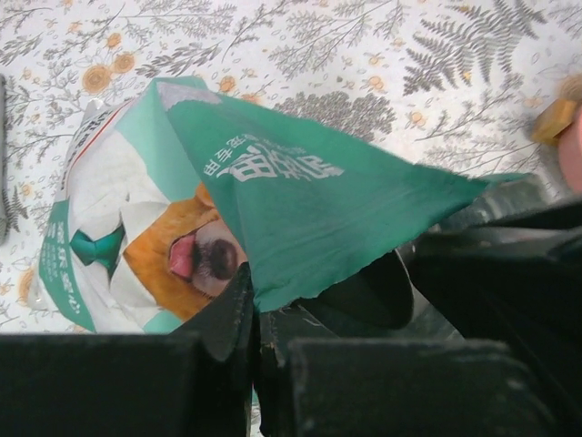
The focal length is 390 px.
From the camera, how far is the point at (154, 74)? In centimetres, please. 46.7 centimetres or so.
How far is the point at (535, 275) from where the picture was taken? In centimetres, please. I'd estimate 9.6 centimetres.
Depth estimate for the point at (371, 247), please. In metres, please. Roughly 0.126 metres from the viewpoint.
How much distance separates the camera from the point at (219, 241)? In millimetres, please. Around 173 millimetres.
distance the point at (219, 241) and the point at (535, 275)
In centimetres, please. About 11.9 centimetres, straight-line.
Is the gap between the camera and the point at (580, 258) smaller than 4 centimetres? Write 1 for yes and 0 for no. 0
